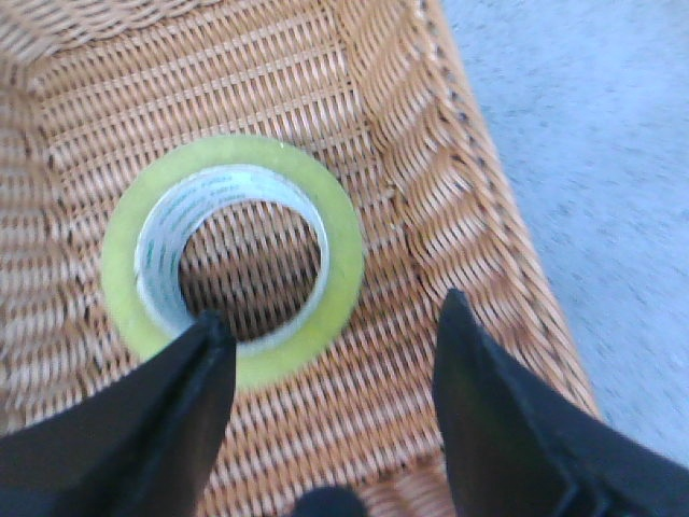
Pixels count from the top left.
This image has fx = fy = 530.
For the spot at (x=177, y=172) versus the spot at (x=104, y=211), closer to the camera is the spot at (x=177, y=172).
The spot at (x=438, y=267) appears at a camera distance of 0.264 m.
Weighing the spot at (x=178, y=433) against the spot at (x=577, y=193) for camera distance, the nearer is the spot at (x=178, y=433).
